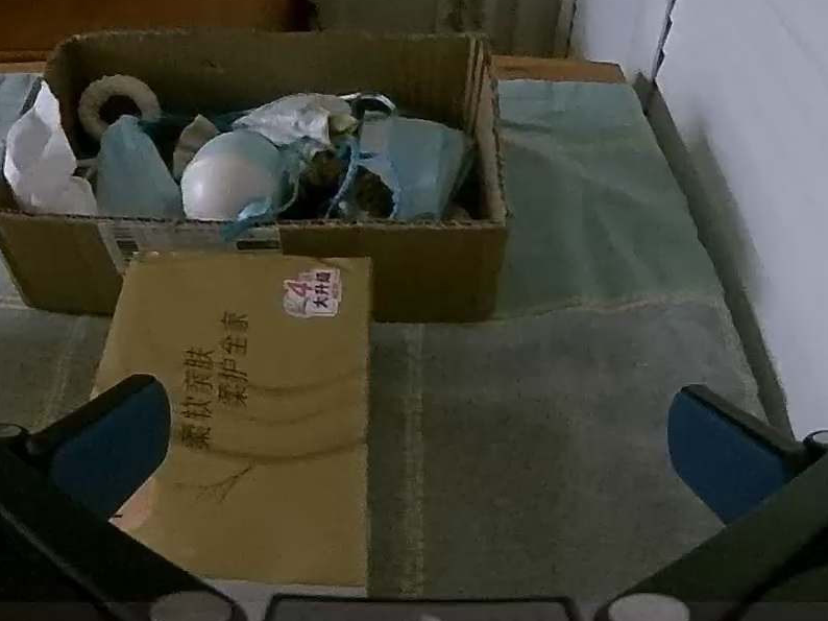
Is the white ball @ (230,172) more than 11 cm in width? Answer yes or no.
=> No
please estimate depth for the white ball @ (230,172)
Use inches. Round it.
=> It's roughly 12 in from the lens.
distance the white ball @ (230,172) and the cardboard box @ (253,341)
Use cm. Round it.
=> Straight line: 8 cm.
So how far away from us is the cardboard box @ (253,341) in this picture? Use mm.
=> It's 255 mm away.
